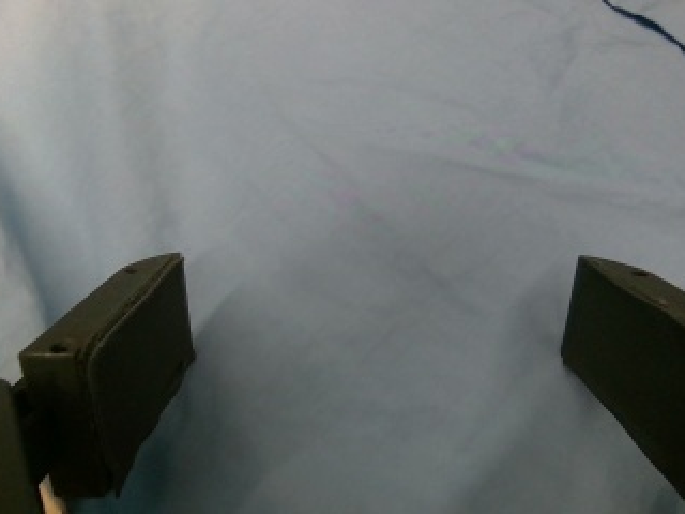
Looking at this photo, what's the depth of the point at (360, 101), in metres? about 0.131 metres
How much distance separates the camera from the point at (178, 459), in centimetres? about 8.6 centimetres
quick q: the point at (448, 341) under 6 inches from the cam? yes
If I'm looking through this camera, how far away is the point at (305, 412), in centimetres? about 10.1 centimetres
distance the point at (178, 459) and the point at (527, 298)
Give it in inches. about 3.3 inches
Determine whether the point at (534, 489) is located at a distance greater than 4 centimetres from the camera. yes
